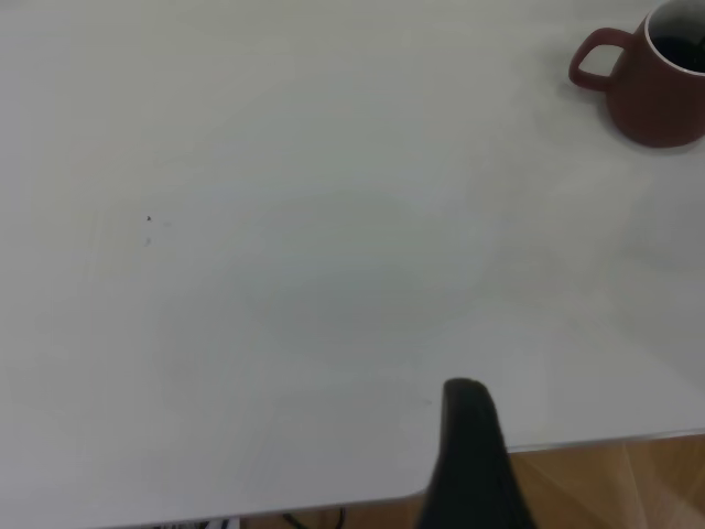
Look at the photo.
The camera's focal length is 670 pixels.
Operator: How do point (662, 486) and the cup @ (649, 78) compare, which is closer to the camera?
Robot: cup @ (649, 78)
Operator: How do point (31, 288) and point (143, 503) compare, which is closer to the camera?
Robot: point (143, 503)
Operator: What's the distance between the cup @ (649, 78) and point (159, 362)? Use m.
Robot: 0.420
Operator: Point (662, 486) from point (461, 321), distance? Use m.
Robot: 0.881
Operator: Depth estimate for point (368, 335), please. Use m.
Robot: 0.498
